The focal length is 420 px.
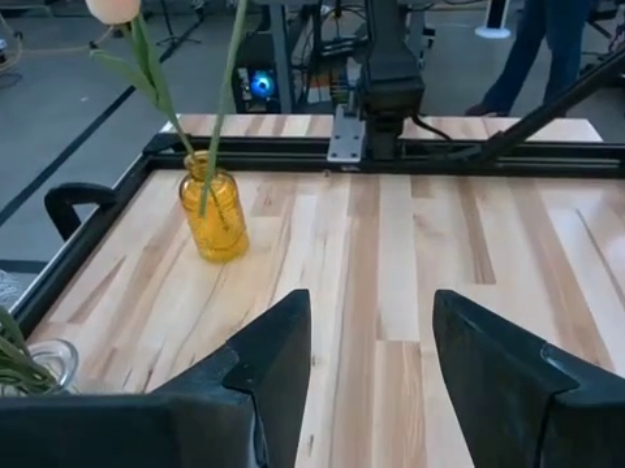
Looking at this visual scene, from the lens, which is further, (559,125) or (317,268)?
(559,125)

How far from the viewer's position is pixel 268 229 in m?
0.560

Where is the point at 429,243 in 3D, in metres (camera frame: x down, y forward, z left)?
(0.012, 0.517, -0.145)

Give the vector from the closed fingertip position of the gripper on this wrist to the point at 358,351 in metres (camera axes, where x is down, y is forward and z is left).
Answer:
(0.095, 0.302, -0.030)

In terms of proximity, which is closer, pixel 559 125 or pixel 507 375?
pixel 507 375

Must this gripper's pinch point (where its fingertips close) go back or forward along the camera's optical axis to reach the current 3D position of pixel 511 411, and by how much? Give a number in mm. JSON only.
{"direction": "back", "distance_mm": 42}

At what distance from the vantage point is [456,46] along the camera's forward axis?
143.44 inches

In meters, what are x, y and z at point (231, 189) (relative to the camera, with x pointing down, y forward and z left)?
(-0.050, 0.480, 0.091)

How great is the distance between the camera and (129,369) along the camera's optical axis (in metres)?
0.414

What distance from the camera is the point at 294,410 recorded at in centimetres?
8.5

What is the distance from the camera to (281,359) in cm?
7.2

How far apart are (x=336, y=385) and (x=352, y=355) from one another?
0.115ft

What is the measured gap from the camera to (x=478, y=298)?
448 mm

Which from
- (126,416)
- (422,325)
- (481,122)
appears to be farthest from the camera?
(481,122)

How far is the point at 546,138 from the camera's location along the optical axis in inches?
26.24

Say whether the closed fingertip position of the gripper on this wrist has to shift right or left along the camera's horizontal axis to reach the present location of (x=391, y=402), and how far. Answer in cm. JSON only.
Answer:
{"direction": "right", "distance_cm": 5.5}

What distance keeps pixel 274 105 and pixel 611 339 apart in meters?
2.031

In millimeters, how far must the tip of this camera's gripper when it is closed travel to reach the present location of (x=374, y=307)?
350

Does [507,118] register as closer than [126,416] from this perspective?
No

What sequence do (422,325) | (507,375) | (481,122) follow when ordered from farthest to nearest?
(481,122)
(422,325)
(507,375)

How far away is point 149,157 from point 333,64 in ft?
7.322

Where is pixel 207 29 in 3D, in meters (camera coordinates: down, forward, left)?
(-2.098, 4.374, 1.067)

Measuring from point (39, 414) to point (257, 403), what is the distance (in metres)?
0.029

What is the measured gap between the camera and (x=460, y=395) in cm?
8.7

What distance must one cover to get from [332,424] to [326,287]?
156mm

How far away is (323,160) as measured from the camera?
647 mm

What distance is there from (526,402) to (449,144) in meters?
0.630
